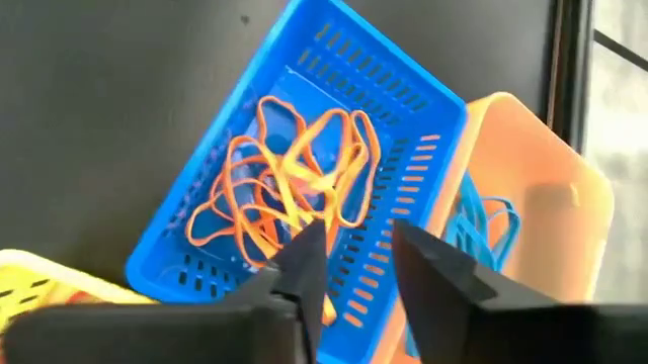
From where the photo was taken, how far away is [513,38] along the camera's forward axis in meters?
0.295

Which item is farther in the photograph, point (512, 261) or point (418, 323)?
point (512, 261)

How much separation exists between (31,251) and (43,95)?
0.244 ft

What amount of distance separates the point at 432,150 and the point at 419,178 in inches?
0.75

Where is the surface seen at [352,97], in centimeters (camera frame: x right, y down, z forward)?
(1.9, -5.4, 21.1)

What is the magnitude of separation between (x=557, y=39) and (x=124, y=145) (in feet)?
1.246

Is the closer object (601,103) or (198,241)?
(198,241)

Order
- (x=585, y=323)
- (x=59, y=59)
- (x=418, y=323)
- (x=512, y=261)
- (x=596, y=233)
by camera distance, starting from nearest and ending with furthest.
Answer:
(x=585, y=323), (x=418, y=323), (x=59, y=59), (x=596, y=233), (x=512, y=261)

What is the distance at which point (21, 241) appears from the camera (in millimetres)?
151

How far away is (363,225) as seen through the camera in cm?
20.3

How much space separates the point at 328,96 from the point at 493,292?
0.567 feet

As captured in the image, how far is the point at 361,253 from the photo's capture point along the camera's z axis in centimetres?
19.1

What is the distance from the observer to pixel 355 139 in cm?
21.5

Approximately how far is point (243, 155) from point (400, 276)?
0.120 meters

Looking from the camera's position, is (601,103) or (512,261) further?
(601,103)

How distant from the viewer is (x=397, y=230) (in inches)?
3.79

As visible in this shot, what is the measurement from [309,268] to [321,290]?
24mm

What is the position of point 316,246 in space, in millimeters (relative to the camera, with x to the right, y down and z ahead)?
(-2, 16, 84)

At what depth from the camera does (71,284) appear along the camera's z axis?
0.364ft

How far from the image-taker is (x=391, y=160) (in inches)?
8.58

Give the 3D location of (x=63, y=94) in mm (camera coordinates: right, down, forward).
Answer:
(-128, -43, 161)

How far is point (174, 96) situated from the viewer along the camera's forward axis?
0.181 meters

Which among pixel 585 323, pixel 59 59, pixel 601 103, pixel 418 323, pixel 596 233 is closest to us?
pixel 585 323
